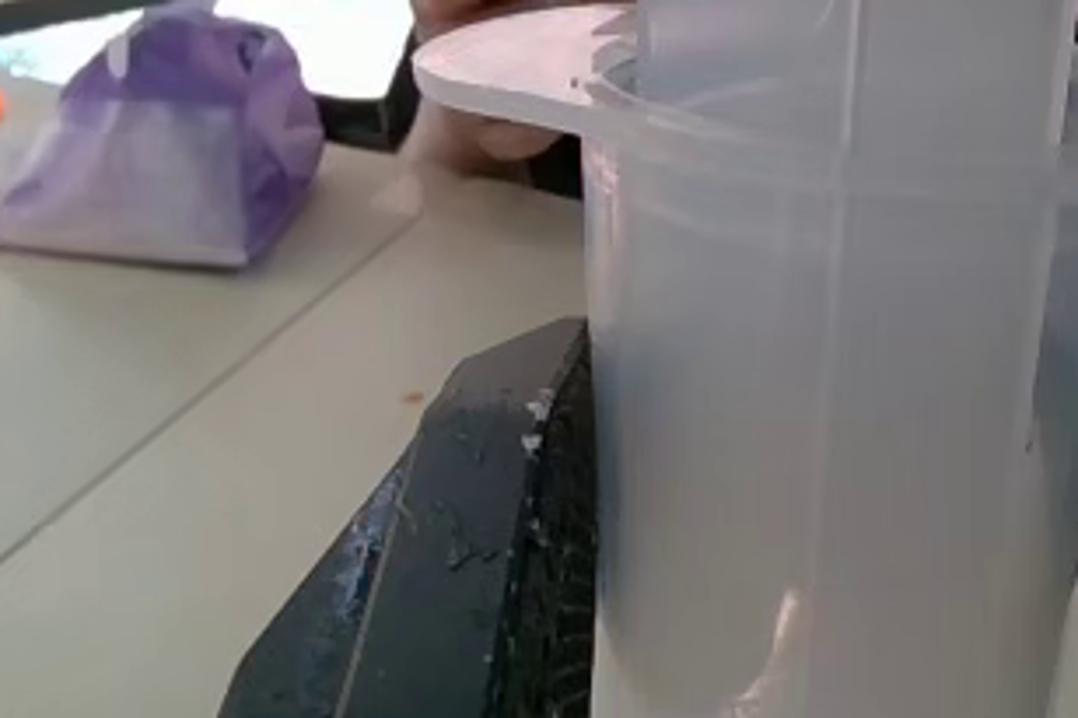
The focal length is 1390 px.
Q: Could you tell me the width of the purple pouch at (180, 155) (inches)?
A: ~3.7in
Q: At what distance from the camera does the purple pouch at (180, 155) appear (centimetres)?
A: ~51.8cm
